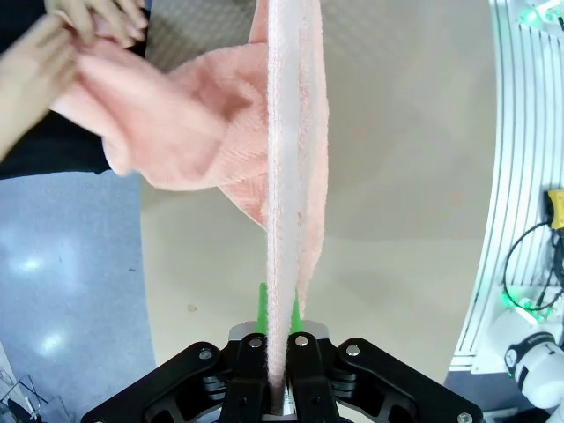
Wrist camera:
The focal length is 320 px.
Input: I'm checking: the point at x=88, y=357 further than 3000 millimetres from the camera? Format: JSON
Output: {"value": false}
Input: What's the range from the camera to the point at x=467, y=306 (millimetres)? Format: JSON
Output: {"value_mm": 474}
Input: The point at x=383, y=161 is how far from the camera (millimetres)? Format: JSON
Output: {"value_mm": 456}
Input: I want to know how far the point at x=541, y=143 is from the camera. Use millimetres. Format: JSON
Output: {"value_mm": 515}
Input: Tell me by how much the point at x=42, y=389 is farther from the camera than the point at x=248, y=155. Use millimetres. Format: JSON
Output: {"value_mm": 1629}
Input: What's the straight distance from the point at x=88, y=357 over to the point at x=42, y=389 (millimetres)? Format: JSON
Output: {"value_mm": 1127}
